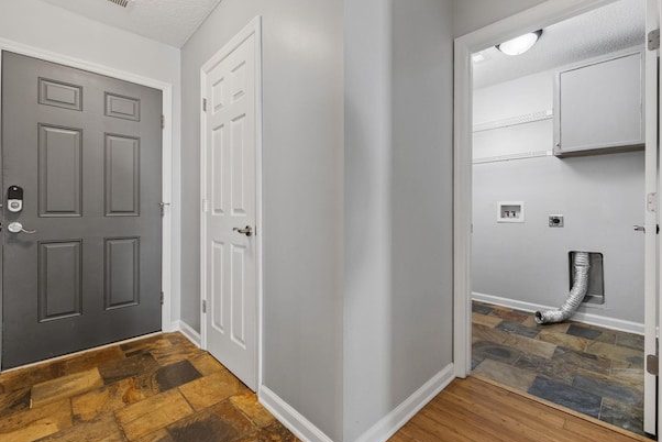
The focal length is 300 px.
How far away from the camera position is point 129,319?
2522 mm

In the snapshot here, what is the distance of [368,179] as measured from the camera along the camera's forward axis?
1.36 meters

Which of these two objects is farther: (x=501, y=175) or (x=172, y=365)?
(x=501, y=175)

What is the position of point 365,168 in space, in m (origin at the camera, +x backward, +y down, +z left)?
(-1.34, -0.23, -0.16)

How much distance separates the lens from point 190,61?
2.58 metres

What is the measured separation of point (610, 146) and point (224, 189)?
3.17 m

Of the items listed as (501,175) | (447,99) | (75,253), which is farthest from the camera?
(501,175)

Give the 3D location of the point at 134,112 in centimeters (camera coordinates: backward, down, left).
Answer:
(-252, -90, 163)

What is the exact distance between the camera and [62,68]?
221 centimetres

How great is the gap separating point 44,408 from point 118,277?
98 cm

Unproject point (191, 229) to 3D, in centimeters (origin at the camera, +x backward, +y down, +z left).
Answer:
(-257, 7, 117)

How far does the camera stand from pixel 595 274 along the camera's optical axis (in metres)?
2.94

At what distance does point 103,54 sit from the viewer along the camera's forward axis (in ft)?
7.82

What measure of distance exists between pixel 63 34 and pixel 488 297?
4.65 m

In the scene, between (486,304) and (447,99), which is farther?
(486,304)

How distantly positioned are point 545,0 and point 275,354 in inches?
93.6

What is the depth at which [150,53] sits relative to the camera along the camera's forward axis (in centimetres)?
260

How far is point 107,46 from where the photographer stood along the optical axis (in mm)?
2393

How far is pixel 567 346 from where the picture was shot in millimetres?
2412

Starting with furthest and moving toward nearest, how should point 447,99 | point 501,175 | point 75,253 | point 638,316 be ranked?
point 501,175 > point 638,316 > point 75,253 > point 447,99

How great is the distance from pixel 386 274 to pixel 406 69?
3.45 feet

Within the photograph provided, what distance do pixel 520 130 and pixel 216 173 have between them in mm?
3201
